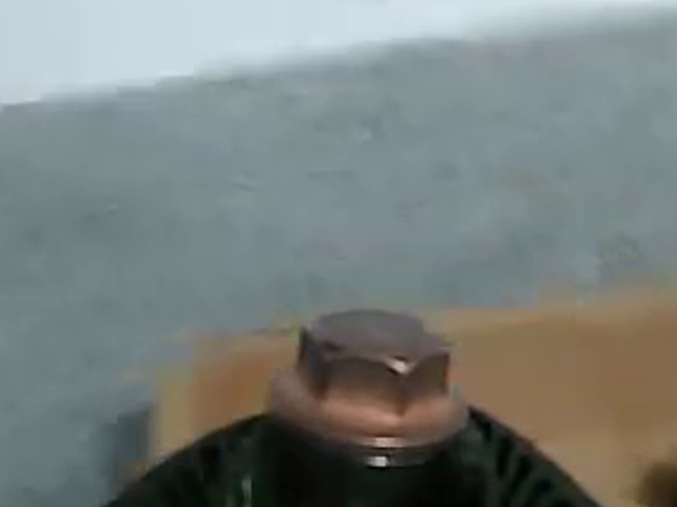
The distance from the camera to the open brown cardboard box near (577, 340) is 231 mm.
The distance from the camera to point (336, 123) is 363 mm.
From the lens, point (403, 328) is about 119 mm away.
